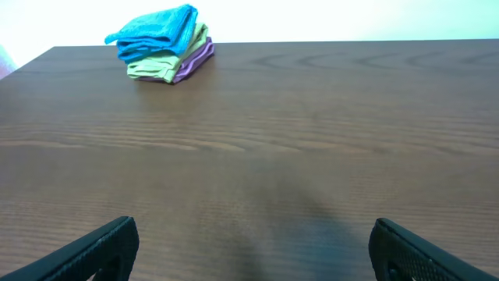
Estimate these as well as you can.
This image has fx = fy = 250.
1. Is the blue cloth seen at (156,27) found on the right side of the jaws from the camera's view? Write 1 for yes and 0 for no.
0
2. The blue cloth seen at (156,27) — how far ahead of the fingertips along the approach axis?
15.4 in
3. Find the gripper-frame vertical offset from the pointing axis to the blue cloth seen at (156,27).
2.2 in up
